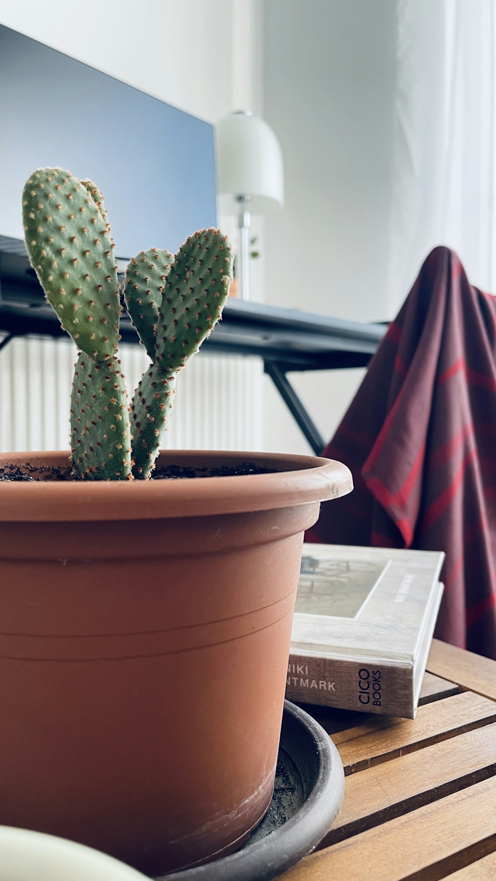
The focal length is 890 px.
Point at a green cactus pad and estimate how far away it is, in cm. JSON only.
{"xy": [73, 258], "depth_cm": 42.1}
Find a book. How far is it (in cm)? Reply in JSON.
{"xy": [363, 627], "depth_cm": 53.2}
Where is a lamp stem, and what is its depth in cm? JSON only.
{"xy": [243, 247], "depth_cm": 198.1}
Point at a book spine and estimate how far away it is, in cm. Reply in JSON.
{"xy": [351, 685], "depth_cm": 49.6}
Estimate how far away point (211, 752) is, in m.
0.39
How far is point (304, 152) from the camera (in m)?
2.62
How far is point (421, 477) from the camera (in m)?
0.90
